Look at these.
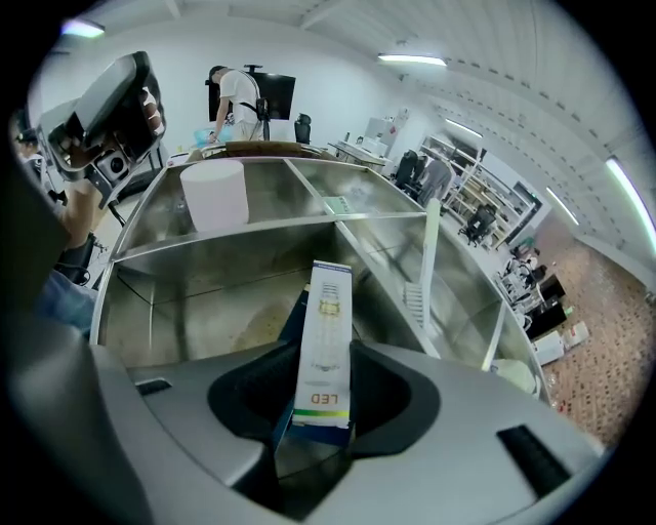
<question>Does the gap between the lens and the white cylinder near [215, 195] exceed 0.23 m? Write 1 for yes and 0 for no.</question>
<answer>0</answer>
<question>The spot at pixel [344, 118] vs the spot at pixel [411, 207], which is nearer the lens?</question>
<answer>spot at pixel [411, 207]</answer>
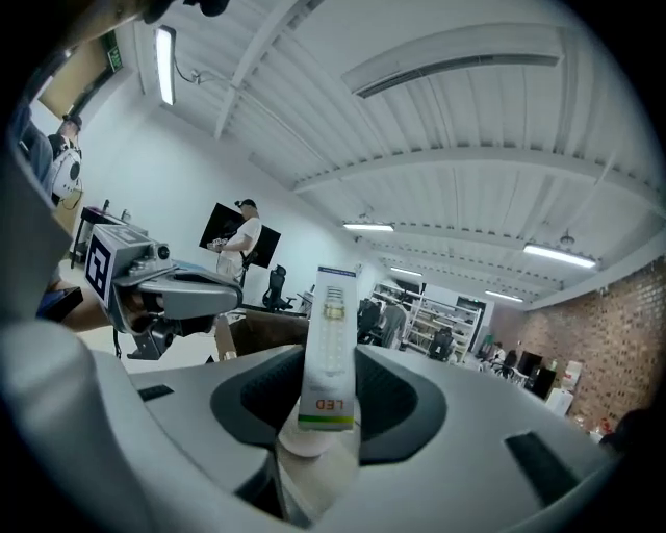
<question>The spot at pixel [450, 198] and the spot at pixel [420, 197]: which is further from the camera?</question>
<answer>spot at pixel [420, 197]</answer>
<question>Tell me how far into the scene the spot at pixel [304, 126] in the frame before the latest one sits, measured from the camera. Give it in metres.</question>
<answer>1.89</answer>
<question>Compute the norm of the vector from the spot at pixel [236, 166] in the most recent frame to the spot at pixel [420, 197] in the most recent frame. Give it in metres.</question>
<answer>2.98</answer>
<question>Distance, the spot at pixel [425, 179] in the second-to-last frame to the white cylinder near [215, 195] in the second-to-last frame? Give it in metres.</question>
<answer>2.98</answer>
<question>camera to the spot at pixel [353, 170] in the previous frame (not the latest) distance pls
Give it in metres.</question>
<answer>0.33</answer>
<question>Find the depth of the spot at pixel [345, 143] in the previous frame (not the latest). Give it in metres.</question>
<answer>2.66</answer>
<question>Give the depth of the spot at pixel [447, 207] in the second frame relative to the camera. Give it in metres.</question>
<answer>1.92</answer>
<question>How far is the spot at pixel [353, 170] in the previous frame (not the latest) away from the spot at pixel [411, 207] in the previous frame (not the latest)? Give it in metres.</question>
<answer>0.16</answer>
